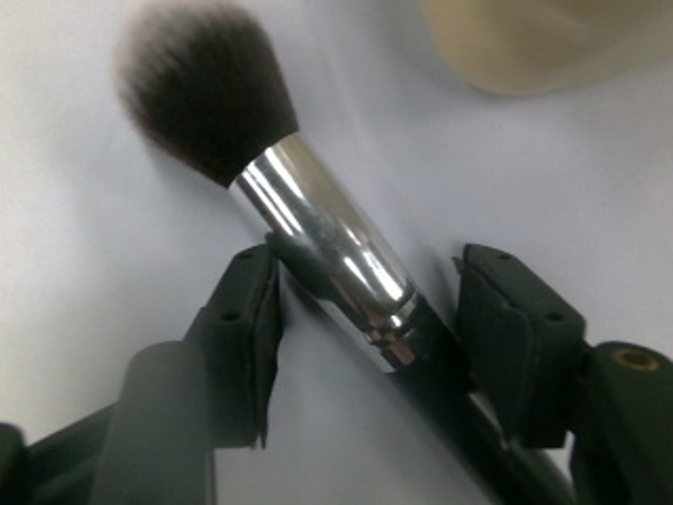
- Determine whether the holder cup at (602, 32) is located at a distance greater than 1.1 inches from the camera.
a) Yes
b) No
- a) Yes
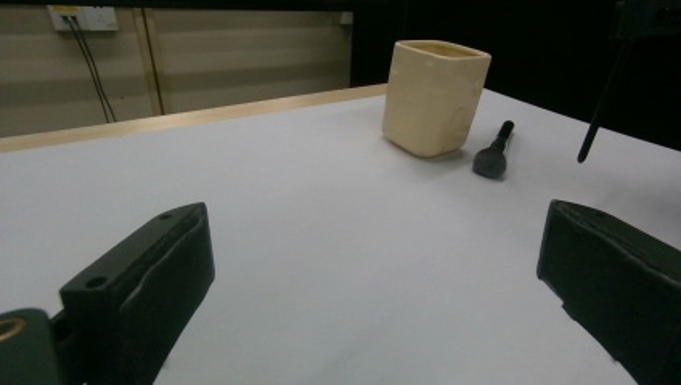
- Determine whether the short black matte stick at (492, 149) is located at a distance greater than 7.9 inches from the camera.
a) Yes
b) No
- a) Yes
